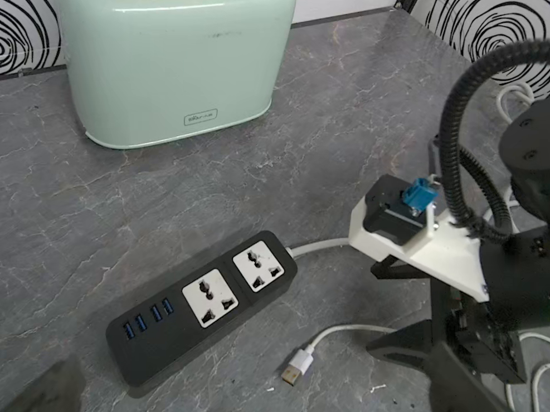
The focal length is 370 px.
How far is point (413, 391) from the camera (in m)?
0.31
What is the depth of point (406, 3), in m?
0.80
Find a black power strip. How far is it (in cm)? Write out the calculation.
Pixel: (189, 315)
Edge pixels: (118, 365), (282, 244)
Apparent size = sqrt((282 - 118)**2 + (365 - 244)**2) = 204 px
Actual size ~ 15.5 cm
Depth = focal length * actual size / apparent size = 370 * 15.5 / 204 = 28.1 cm
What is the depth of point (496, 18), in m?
0.69
